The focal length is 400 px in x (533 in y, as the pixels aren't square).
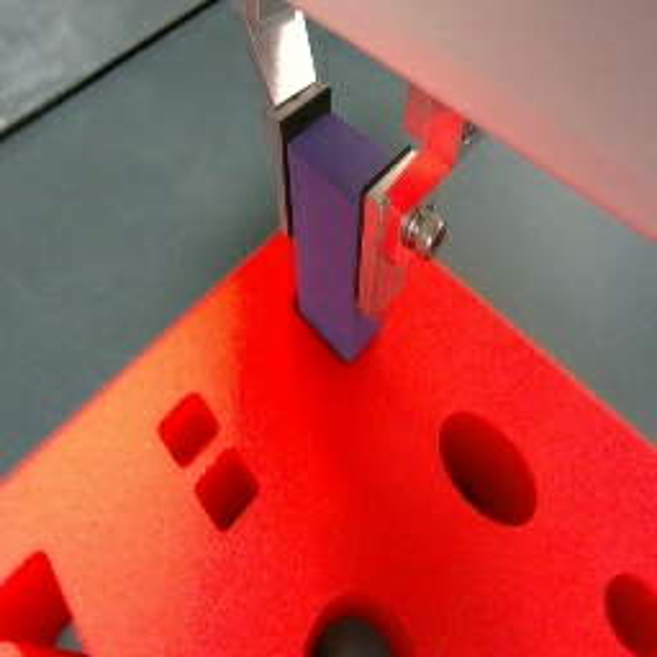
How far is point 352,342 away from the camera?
0.16 meters

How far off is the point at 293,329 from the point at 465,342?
73mm

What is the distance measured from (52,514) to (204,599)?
2.38 inches

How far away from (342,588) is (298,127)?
113mm

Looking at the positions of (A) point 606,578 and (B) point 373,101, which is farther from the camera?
(B) point 373,101

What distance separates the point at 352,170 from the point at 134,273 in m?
0.18

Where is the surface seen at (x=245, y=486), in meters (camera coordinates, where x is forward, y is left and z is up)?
(0.173, 0.033, -0.051)

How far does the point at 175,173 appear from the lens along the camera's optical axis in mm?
296

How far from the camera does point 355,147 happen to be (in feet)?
0.42

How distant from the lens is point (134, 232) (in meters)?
0.27

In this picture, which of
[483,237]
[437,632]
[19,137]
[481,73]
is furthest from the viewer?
[19,137]

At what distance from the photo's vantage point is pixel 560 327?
0.758ft

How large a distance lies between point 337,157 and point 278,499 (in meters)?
0.09

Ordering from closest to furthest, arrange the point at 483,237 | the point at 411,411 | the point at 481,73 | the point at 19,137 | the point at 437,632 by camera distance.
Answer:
the point at 481,73 < the point at 437,632 < the point at 411,411 < the point at 483,237 < the point at 19,137

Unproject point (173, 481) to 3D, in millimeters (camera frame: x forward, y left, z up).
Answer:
(145, 54, -42)

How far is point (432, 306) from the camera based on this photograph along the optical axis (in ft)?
0.58

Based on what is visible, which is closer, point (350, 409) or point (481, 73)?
point (481, 73)

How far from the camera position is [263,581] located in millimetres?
130

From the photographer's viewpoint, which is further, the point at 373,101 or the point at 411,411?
the point at 373,101

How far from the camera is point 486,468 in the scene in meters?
0.17

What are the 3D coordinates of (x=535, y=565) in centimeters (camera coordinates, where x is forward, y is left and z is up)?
(13.1, -7.0, -5.9)

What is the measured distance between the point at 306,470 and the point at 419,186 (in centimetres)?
8.4

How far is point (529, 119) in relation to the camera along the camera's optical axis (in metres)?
0.06
